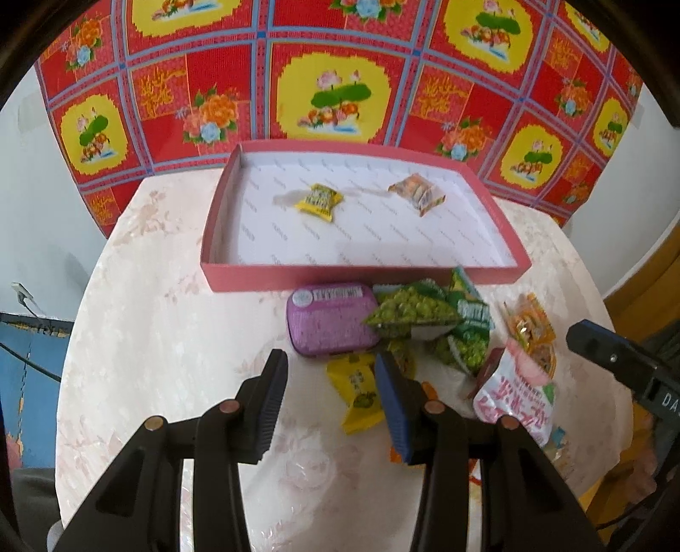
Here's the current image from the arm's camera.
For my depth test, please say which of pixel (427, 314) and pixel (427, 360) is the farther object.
Pixel (427, 360).

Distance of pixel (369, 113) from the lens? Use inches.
8.9 inches.

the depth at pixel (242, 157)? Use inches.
9.7 inches.

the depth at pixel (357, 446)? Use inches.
5.2 inches.

